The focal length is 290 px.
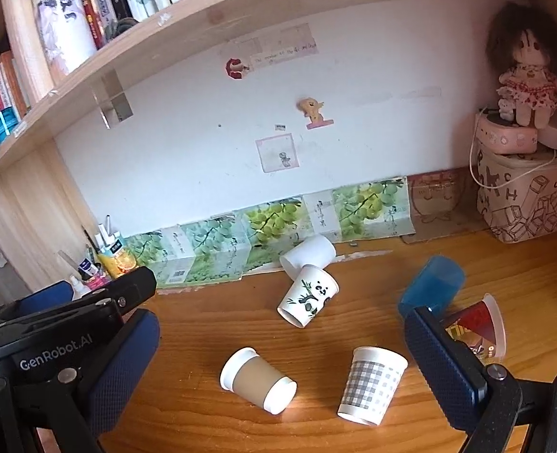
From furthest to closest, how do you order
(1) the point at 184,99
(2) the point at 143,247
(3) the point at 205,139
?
(2) the point at 143,247, (3) the point at 205,139, (1) the point at 184,99

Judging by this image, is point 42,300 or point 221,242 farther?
point 221,242

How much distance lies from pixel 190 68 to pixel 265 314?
0.467 metres

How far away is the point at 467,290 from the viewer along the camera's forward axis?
39.0 cm

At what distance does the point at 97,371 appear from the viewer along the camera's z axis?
0.222ft

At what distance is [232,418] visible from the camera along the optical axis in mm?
345

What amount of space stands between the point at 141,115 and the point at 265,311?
18.15 inches

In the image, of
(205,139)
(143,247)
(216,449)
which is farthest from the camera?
(143,247)

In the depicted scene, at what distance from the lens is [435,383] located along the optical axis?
79mm

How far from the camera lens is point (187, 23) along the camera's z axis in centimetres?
20.3

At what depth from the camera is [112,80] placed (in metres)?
0.315

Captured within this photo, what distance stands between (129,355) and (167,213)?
624 mm

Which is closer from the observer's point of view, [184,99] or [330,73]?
[330,73]

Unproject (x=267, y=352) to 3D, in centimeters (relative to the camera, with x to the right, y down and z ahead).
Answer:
(-1.7, 19.6, 42.9)

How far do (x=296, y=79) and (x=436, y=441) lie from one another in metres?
0.572

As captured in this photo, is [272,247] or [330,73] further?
[272,247]

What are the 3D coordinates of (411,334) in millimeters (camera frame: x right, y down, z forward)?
(52, 43, 103)

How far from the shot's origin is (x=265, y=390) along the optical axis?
321 millimetres

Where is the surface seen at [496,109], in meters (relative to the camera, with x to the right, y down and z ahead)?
(0.402, -0.216, 0.403)

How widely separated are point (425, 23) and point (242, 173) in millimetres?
456

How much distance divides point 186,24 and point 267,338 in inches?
17.35

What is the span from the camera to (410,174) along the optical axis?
531 mm

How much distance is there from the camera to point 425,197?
1.812 ft
